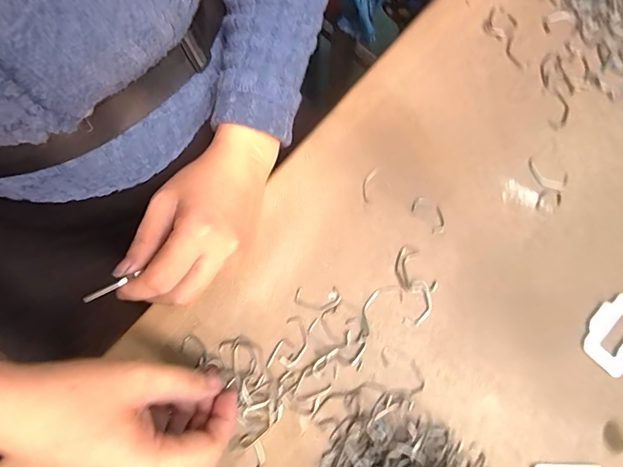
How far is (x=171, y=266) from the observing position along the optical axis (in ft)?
0.782

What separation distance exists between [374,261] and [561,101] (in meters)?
0.211

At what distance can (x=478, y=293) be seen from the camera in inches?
12.25

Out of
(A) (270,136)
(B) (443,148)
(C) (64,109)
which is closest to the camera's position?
(C) (64,109)

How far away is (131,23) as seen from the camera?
7.01 inches

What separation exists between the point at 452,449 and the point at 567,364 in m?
0.109

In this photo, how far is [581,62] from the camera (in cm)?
34.5

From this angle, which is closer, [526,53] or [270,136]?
[270,136]

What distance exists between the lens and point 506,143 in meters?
0.331

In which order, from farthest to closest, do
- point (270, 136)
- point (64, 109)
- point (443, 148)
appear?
point (443, 148)
point (270, 136)
point (64, 109)

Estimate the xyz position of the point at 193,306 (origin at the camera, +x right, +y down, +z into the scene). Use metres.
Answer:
(-0.089, 0.055, 0.303)

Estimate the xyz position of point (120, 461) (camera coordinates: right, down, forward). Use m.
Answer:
(-0.091, 0.109, 0.191)

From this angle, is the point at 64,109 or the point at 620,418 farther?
the point at 620,418

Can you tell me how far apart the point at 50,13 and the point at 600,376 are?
401 millimetres

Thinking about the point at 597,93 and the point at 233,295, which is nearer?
the point at 233,295

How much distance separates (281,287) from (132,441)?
0.143 metres

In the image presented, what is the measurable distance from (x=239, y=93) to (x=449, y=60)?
188 mm

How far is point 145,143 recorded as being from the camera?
29.5cm

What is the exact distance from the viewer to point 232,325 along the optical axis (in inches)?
11.88

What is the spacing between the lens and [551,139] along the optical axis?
33.1 centimetres

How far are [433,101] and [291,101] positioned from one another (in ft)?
0.409

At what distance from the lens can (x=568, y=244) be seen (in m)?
0.319

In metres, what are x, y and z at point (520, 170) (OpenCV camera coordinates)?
(0.171, -0.051, 0.328)
